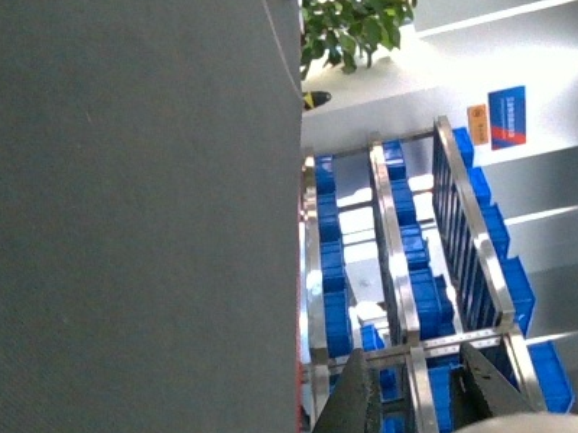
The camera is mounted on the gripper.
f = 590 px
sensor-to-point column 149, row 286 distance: 45 centimetres
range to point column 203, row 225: 60 centimetres
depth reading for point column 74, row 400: 33 centimetres
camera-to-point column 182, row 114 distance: 62 centimetres
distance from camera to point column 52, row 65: 39 centimetres
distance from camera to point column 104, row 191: 42 centimetres
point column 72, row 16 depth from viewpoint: 44 centimetres
